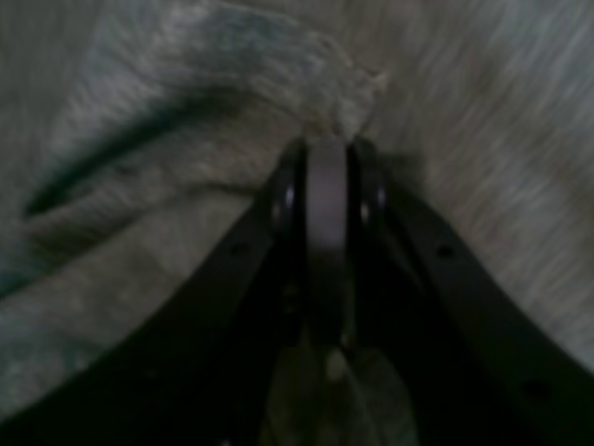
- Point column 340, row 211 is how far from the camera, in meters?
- 0.093 m
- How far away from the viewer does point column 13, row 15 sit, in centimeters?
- 15.5 cm
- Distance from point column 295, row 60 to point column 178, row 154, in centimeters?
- 4.1 cm
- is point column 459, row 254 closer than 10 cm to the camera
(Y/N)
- Y
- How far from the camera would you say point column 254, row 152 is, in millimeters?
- 125 mm
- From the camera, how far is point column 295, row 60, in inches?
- 4.7 in
